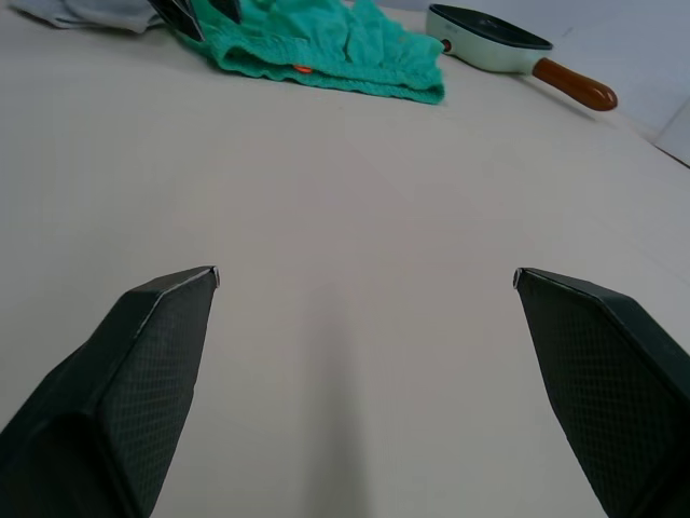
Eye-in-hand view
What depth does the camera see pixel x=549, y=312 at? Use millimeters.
It's roughly 86 mm from the lens.

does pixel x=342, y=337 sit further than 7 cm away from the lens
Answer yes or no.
yes

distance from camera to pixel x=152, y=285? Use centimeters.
About 7.6 cm from the camera.

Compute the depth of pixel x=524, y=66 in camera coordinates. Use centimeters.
59.9 cm, roughly.

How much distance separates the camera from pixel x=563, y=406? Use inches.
About 3.1 in from the camera.

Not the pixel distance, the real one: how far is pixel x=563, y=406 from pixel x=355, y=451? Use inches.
~3.1 in

